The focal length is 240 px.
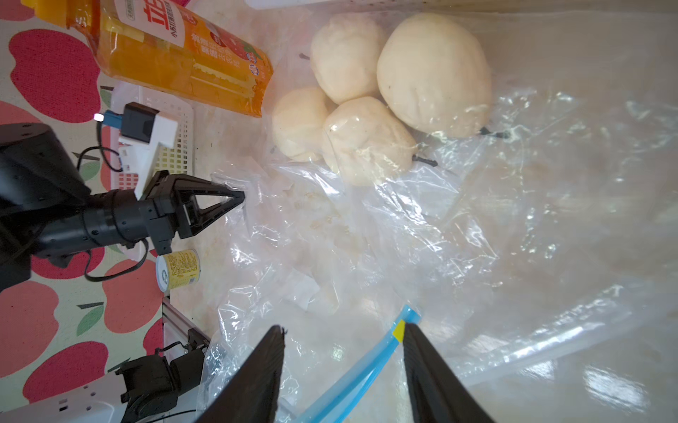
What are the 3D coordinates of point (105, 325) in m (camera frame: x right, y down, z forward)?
(-0.609, 0.293, 0.612)

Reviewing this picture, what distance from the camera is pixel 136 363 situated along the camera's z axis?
16.55 inches

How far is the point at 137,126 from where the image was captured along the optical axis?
0.22m

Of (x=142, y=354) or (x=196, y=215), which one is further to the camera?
(x=142, y=354)

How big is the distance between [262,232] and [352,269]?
6.91 inches

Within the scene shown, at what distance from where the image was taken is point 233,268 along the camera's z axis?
44.0 cm

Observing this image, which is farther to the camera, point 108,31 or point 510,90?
point 108,31

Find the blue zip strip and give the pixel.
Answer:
(352,381)

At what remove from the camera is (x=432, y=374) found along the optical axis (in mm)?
71

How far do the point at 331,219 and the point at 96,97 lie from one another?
0.70 metres

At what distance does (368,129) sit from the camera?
188mm

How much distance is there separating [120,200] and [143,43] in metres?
0.15

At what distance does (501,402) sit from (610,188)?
0.17 meters

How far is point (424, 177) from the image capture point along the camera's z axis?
220 millimetres

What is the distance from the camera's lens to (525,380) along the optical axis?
0.589 ft

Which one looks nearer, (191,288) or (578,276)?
(578,276)

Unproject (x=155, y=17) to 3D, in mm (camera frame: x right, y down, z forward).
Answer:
(-190, -178, 241)

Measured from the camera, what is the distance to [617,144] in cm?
14.8
